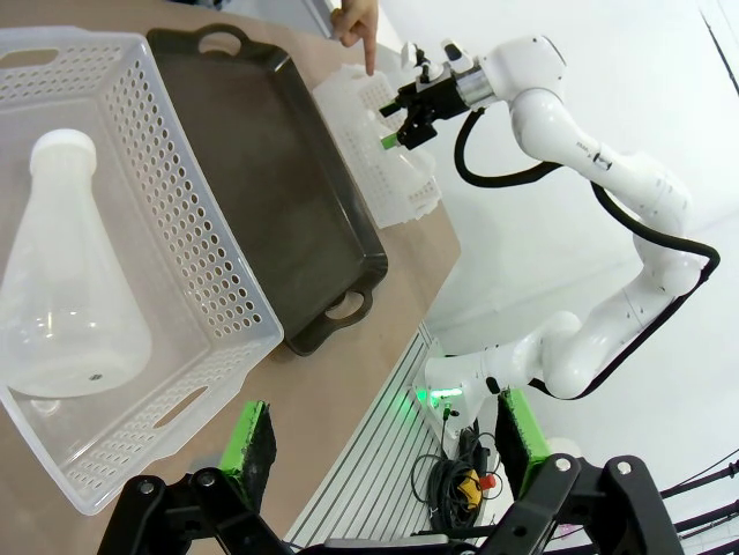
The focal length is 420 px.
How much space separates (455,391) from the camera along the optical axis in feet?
3.18

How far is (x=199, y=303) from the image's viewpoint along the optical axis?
1.105ft

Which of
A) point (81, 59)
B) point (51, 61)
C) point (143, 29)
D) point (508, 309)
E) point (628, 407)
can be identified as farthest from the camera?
point (508, 309)

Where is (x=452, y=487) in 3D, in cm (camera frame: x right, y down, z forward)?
(19.8, 48.2, 89.7)

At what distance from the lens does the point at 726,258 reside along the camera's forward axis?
4.158 feet

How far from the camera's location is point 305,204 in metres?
0.53

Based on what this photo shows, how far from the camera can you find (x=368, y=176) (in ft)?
2.27

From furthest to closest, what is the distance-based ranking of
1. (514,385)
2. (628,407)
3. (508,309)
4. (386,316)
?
(508,309) → (628,407) → (514,385) → (386,316)

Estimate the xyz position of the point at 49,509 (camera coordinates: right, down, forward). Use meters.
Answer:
(-0.211, 0.149, 0.187)

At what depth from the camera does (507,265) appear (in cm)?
182.1

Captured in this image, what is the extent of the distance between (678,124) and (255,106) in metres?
1.53

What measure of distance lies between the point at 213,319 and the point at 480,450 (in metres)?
1.00

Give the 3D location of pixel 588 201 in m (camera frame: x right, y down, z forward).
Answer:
(0.904, -0.335, 1.537)

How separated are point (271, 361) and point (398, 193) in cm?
39.0

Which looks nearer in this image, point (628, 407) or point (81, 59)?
point (81, 59)

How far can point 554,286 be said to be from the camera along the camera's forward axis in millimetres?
1794

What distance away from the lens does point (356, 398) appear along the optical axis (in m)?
0.51

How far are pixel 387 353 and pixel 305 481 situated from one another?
0.838 ft

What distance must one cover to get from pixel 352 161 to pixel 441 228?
38.5 centimetres

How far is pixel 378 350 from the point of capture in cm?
58.6

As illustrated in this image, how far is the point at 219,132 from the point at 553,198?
149.0 cm

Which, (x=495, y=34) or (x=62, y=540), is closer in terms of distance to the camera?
(x=62, y=540)

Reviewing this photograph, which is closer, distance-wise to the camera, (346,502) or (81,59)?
(81,59)
